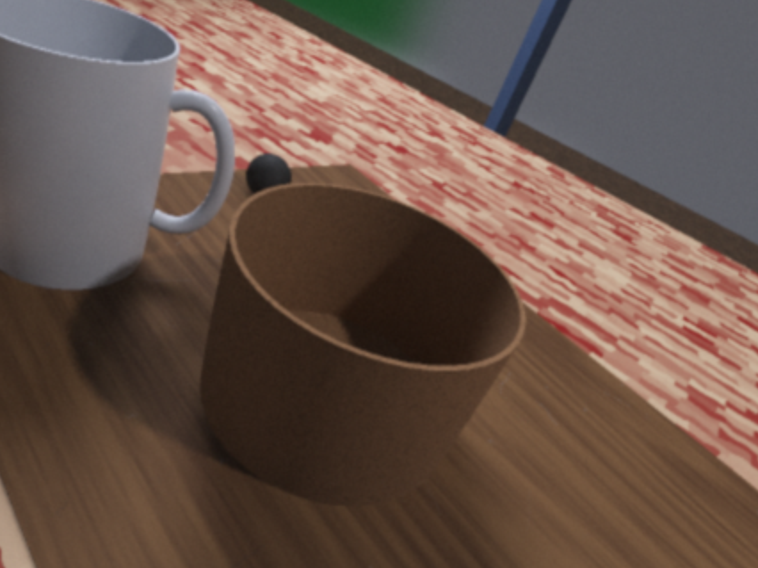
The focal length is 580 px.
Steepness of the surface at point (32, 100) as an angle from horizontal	89°
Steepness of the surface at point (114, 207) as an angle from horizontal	87°
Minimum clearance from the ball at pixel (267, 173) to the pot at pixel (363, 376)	4.8 inches
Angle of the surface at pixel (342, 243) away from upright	1°
